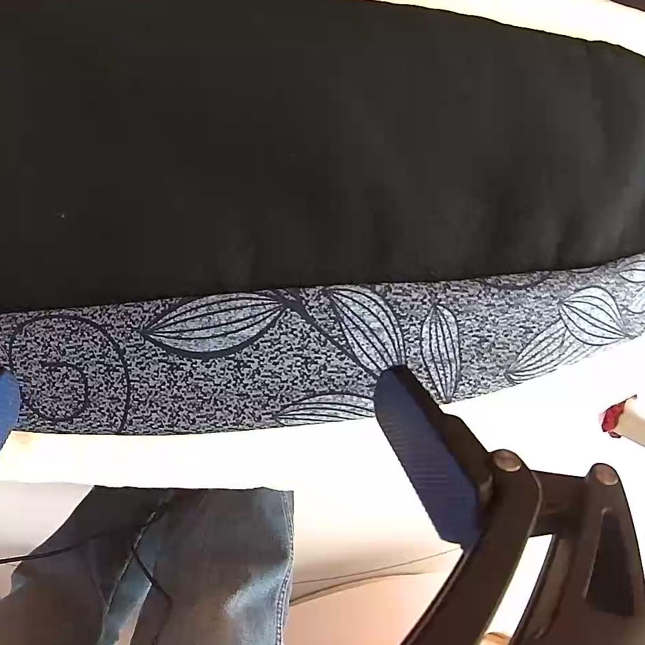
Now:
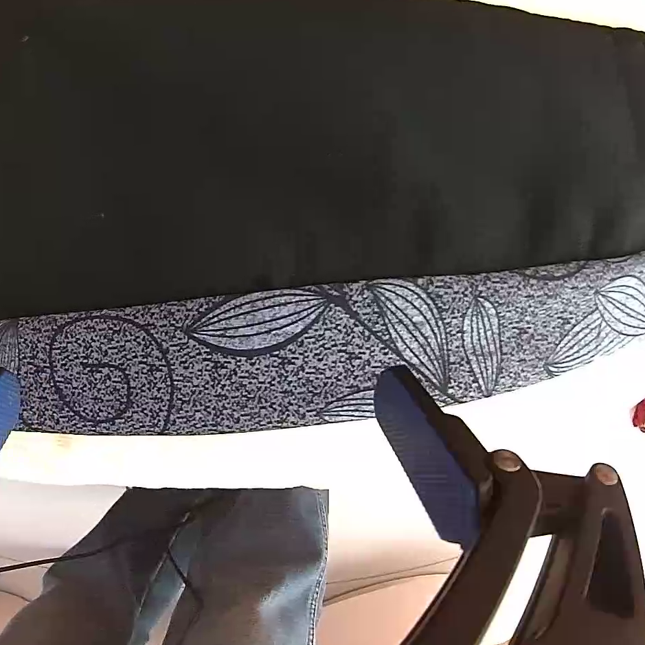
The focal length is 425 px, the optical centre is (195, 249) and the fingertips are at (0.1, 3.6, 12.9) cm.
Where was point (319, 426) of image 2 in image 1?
[275, 429]
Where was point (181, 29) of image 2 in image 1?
[150, 29]
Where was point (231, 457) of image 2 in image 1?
[189, 457]
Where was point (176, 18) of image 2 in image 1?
[146, 18]
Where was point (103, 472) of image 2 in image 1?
[62, 470]
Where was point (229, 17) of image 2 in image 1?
[198, 18]
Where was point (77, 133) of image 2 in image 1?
[43, 131]
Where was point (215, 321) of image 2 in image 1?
[171, 323]
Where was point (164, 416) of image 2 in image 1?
[121, 416]
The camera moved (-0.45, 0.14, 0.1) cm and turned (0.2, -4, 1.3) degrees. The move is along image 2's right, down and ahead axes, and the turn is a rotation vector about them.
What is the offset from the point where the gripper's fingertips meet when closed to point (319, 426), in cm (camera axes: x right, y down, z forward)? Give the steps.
Match in image 1: (275, 429)
Lens distortion: too large to triangulate
Depth by eye ~ 14.7 cm
Right of the camera ~ 4.8 cm
Down from the camera ~ 6.7 cm
From the fingertips = (right, down, depth) - fingertips = (4.8, 6.7, 14.7) - (0.1, 3.6, 12.9) = (4.7, 3.1, 1.8) cm
Between the fingers? no
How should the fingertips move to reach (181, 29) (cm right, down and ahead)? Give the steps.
Match in image 1: (150, 29)
Lens distortion: too large to triangulate
Depth by eye ~ 14.1 cm
Right of the camera ~ -0.5 cm
Down from the camera ~ -8.1 cm
From the fingertips = (right, down, depth) - fingertips = (-0.5, -8.1, 14.1) - (0.1, 3.6, 12.9) = (-0.6, -11.7, 1.2) cm
Between the fingers? no
